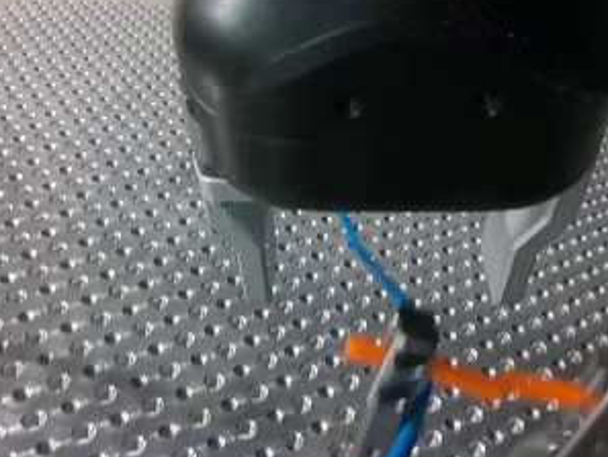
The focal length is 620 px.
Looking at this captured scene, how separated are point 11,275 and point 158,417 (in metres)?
0.111

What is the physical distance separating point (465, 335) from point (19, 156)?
286 mm

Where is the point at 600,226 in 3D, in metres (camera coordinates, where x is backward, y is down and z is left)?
(-0.466, -0.002, -0.225)

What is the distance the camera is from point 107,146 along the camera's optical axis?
42.1cm

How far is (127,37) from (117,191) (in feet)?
0.818

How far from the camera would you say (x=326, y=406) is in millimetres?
278

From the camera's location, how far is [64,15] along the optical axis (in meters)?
0.588

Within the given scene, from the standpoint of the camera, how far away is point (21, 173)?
0.379 metres

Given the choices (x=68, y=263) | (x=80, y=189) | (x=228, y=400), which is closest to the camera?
(x=228, y=400)

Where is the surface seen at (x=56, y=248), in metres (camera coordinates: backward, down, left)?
(-0.333, 0.011, 0.130)

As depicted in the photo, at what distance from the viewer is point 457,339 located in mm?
331

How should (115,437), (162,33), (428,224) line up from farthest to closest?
(162,33) → (428,224) → (115,437)

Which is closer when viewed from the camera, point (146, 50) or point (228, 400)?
point (228, 400)

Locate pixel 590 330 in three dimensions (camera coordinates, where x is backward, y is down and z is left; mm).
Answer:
(-358, 60, -168)

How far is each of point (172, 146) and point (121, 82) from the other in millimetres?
99

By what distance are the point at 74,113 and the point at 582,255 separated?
0.370 metres

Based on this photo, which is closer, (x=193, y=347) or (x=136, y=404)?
(x=136, y=404)

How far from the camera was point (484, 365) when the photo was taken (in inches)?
12.53

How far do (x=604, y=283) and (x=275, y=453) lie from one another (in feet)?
0.861

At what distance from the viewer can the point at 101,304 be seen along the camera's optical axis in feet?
0.996

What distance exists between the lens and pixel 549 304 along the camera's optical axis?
372 millimetres

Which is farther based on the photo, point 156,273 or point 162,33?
point 162,33

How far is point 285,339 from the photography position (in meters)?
0.308
